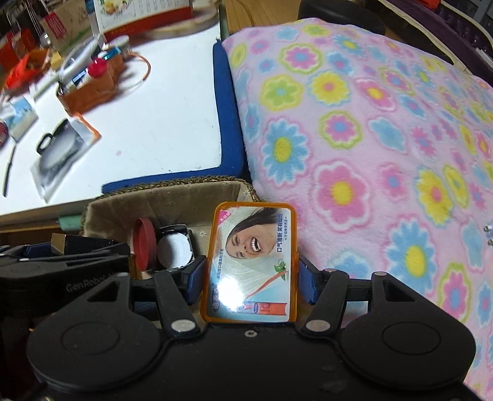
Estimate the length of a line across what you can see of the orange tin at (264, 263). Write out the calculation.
Physical span ≈ 4.9 cm
Edges: (208, 262), (297, 264)
Span in the image = √((297 − 208)² + (264 − 262)²) = 89 px
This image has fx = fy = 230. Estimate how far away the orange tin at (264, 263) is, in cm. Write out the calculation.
Depth = focal length × physical span ÷ span in the image = 230 × 4.9 ÷ 89 = 12.7 cm
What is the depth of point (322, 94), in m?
0.257
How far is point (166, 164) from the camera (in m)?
0.311
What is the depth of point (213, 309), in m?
0.112
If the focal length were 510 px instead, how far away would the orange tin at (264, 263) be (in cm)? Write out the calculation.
Depth = focal length × physical span ÷ span in the image = 510 × 4.9 ÷ 89 = 28.1 cm
